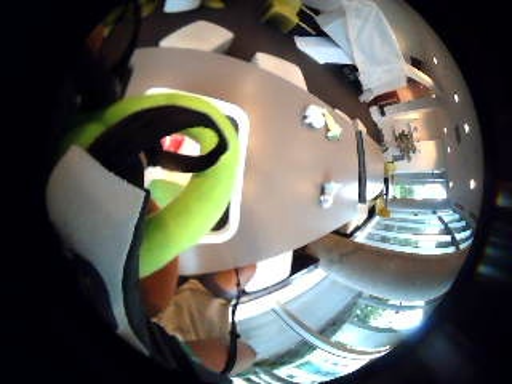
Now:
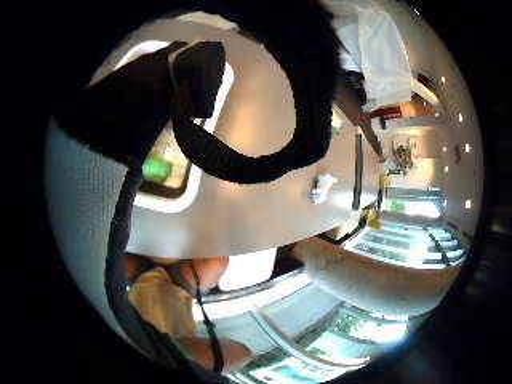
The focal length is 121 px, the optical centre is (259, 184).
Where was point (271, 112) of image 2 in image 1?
[282, 141]
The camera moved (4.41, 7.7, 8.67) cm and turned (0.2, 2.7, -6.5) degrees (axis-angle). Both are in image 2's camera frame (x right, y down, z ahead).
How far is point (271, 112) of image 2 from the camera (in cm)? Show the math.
In image 1: (282, 141)
Lens distortion: too large to triangulate
Depth by eye ≈ 34.3 cm
